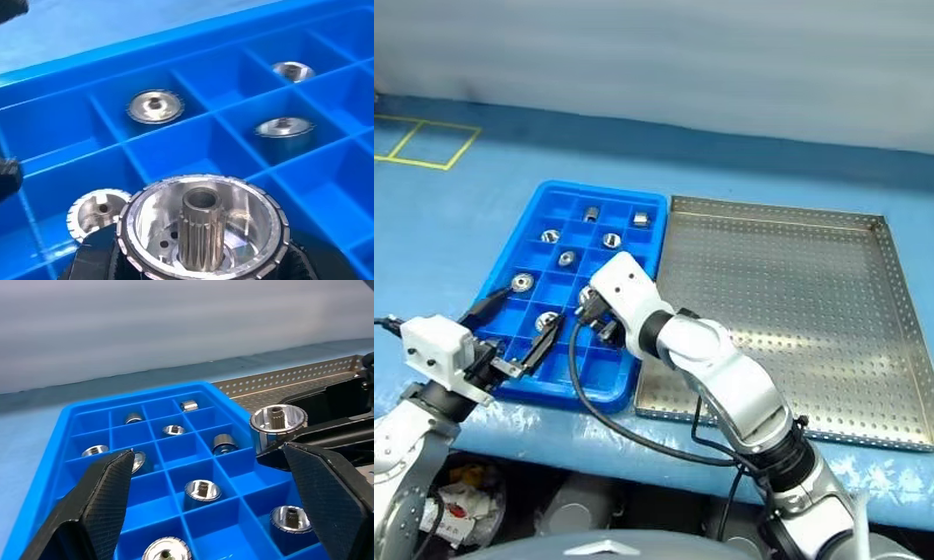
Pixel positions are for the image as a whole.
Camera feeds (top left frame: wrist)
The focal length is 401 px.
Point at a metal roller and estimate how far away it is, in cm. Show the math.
Pixel: (202, 260)
Opposite edges: (121, 248), (277, 272)
Size in pixels = √((277 − 121)² + (272 − 248)²) = 158 px
Real size ≈ 3.1 cm
Distance from the camera = focal length × real size / size in pixels = 401 × 3.1 / 158 = 7.9 cm
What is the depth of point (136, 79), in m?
0.243
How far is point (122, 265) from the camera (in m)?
0.081
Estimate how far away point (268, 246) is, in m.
0.079
